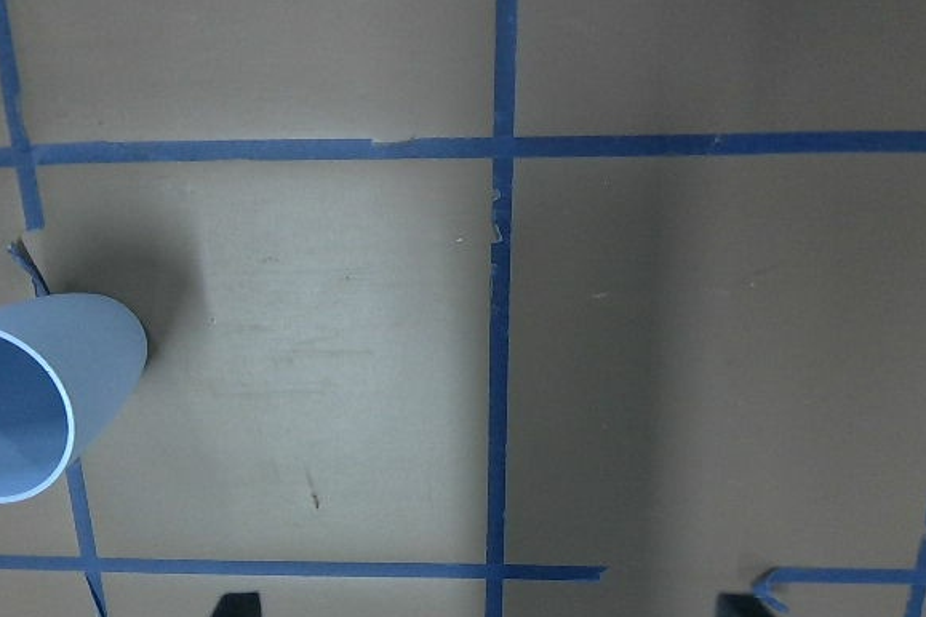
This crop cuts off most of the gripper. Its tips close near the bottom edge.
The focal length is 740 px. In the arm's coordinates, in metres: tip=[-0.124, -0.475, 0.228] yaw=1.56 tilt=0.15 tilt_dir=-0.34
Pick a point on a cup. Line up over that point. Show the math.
Cup: pixel (85, 365)
Where the gripper would land: (472, 340)
Error right in the image ≈ -0.167 m
Error up in the image ≈ 0.011 m, after correcting for the viewing angle (in raw pixels, the point is below the landing spot)
Image right, in the arm's axes = (cos(yaw), sin(yaw)) = (cos(1.56), sin(1.56)) = (0.011, 1.000)
Image up, in the arm's axes = (-sin(yaw), cos(yaw)) = (-1.000, 0.011)
Move = error right × image right + error up × image up = -0.167 × (0.011, 1.000) + 0.011 × (-1.000, 0.011) = (-0.013, -0.167) m
Target = tip + move = (-0.124, -0.475) + (-0.013, -0.167) = (-0.137, -0.642) m
Length of the move = √((-0.013)² + (-0.167)²) = 0.168 m
Lined up to begin with (within 0.02 m)? 0.168 ≥ 0.02, so no
